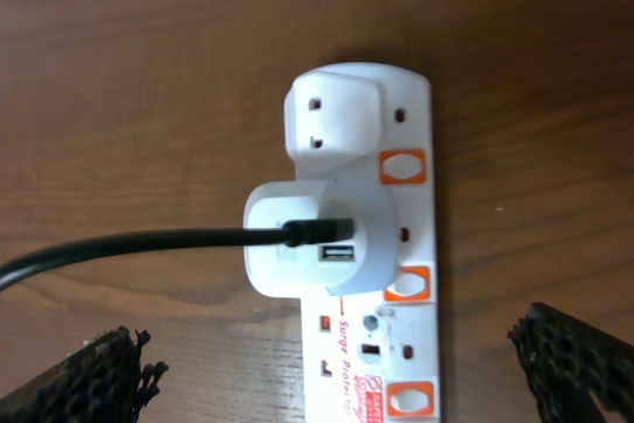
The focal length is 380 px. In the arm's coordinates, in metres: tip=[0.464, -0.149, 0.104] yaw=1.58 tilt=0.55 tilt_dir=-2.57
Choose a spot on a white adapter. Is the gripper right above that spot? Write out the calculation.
White adapter: pixel (361, 280)
Where the gripper would land: (364, 299)
Offset right in the image ≈ 0.000 m
Offset up in the image ≈ 0.009 m
Image right, in the arm's axes = (cos(yaw), sin(yaw)) = (cos(1.58), sin(1.58)) = (-0.009, 1.000)
Image up, in the arm's axes = (-sin(yaw), cos(yaw)) = (-1.000, -0.009)
Move = offset right * image right + offset up * image up = 0.000 * (-0.009, 1.000) + 0.009 * (-1.000, -0.009) = (-0.009, 0.000) m
New position = tip + move = (0.464, -0.149) + (-0.009, 0.000) = (0.455, -0.149) m
Distance to move = sqrt((-0.009)^2 + 0.000^2) = 0.009 m
Lined up (within 0.02 m)? 0.009 < 0.02, so yes
